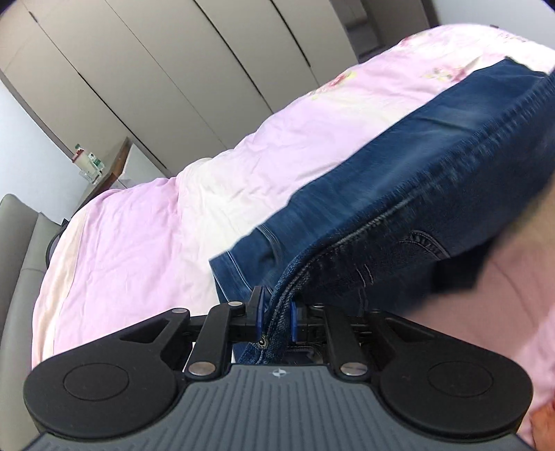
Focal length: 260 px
Q: For the pink floral bedspread at pixel (156, 226) and the bedside table at pixel (114, 166), whose distance to the camera is larger?
A: bedside table
Q: For the surface at (262, 213) and the surface at (213, 108), whose distance to the camera is larger?
A: surface at (213, 108)
Q: For the surface at (148, 141) and the surface at (374, 26), whose distance to the camera is larger?
A: surface at (374, 26)
Q: For the surface at (326, 404) and the surface at (207, 45), whose distance to the camera is larger?
A: surface at (207, 45)
Q: If I'm looking through this camera, how far away is the surface at (164, 42)? (Unit: feet) Number only.
A: 4.0
